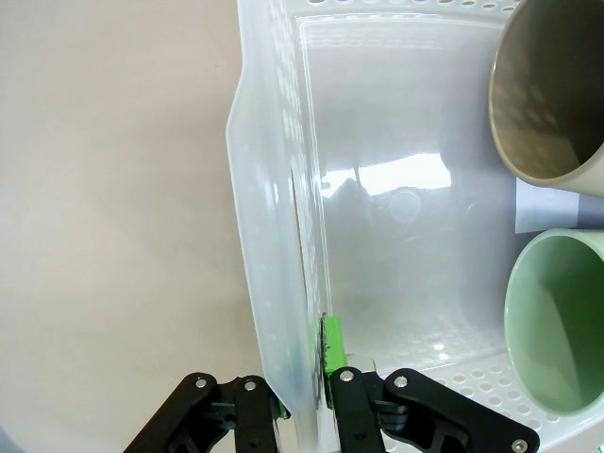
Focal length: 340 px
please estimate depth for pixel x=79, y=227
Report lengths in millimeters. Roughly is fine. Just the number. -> 178
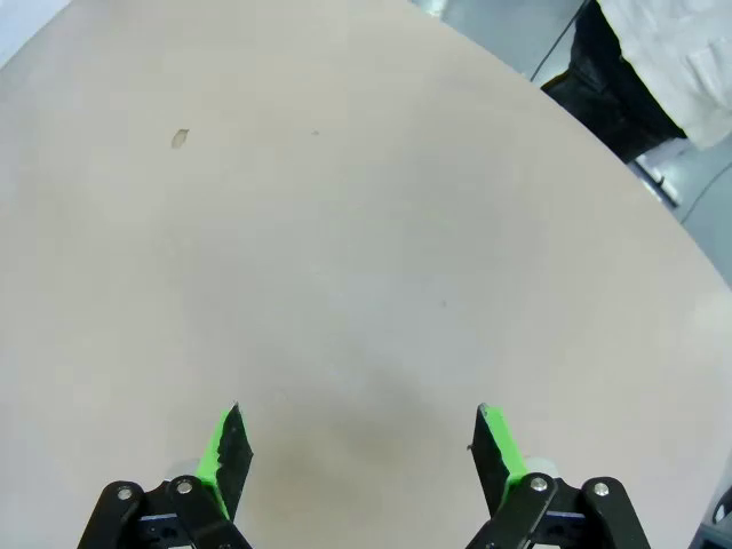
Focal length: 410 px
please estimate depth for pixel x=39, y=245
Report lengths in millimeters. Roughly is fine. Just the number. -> 227
